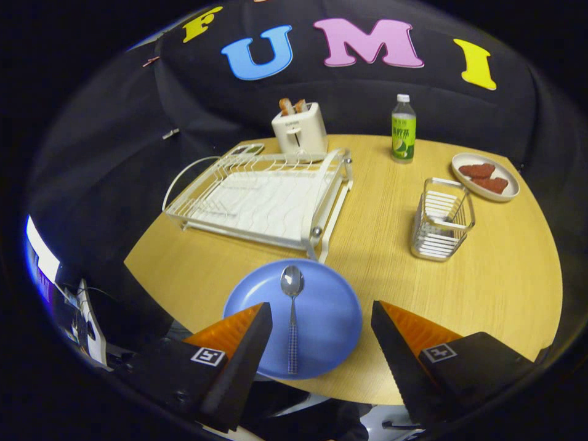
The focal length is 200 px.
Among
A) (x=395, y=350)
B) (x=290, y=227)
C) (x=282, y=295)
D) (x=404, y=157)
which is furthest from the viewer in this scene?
(x=404, y=157)

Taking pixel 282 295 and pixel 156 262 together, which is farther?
pixel 156 262

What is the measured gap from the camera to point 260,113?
0.749 meters

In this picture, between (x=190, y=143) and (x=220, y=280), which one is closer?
(x=220, y=280)

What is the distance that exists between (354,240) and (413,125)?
13.48 inches

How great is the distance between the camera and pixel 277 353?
0.211 meters

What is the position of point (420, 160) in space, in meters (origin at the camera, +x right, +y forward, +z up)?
(0.331, 0.440, 0.192)

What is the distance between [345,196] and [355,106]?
1.555 ft

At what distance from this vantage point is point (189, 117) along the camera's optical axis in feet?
2.644

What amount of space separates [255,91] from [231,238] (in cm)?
70.1

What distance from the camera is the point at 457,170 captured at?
33.7 cm

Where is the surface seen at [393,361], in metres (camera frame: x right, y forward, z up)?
(0.053, 0.076, -0.092)

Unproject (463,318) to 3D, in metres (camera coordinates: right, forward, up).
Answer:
(0.222, 0.165, -0.151)

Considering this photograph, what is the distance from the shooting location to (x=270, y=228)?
0.386 metres

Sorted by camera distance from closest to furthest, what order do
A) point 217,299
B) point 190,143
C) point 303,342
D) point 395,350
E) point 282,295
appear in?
1. point 395,350
2. point 303,342
3. point 282,295
4. point 217,299
5. point 190,143

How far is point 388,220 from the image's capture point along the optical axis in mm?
334

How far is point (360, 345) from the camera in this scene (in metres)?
0.197

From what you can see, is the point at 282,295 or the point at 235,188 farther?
the point at 235,188

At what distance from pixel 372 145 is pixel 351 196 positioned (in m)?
0.276

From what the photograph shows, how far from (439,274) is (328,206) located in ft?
0.774

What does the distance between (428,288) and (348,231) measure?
6.89 inches

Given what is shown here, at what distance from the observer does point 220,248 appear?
398mm

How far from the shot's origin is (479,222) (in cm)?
25.9
